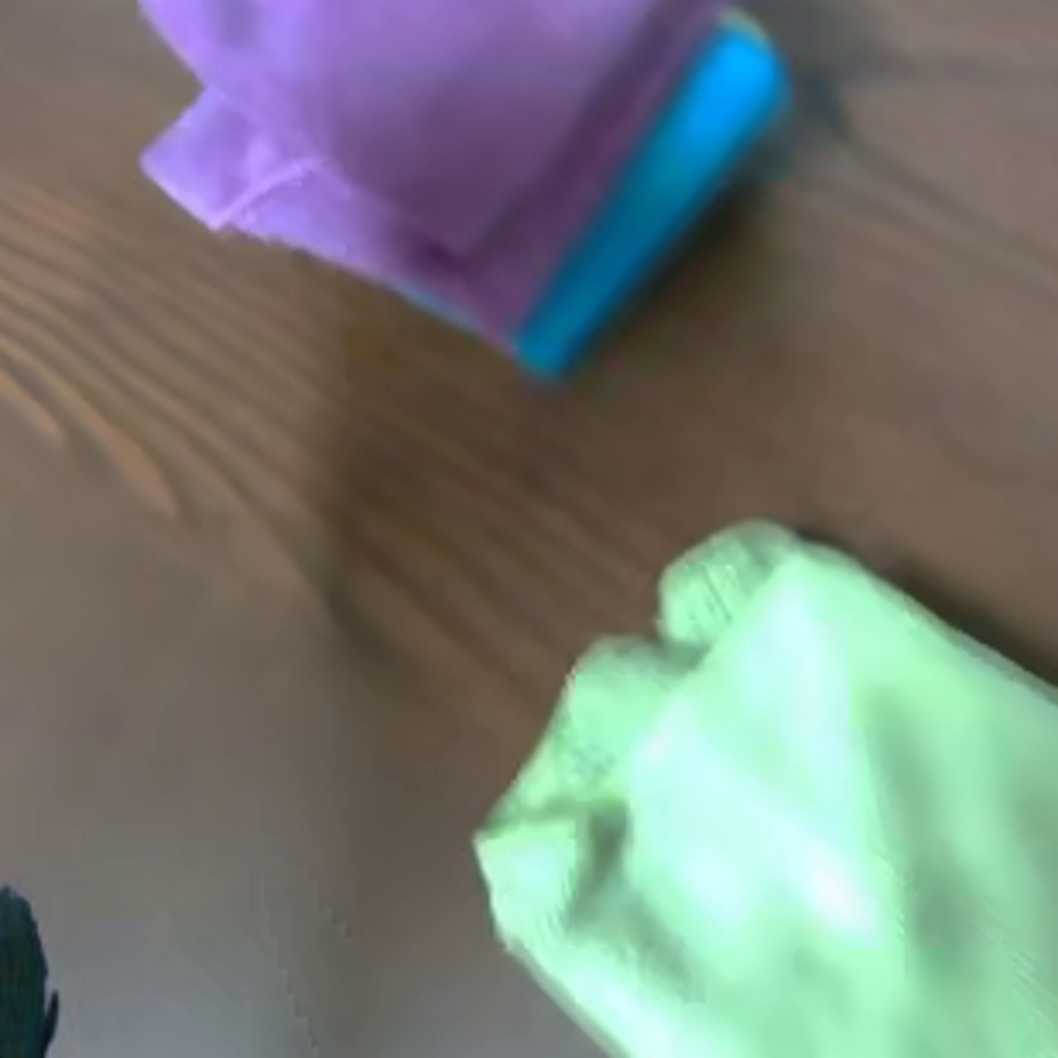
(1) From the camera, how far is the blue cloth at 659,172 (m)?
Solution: 0.325 metres
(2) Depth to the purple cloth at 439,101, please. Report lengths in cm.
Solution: 30.2 centimetres
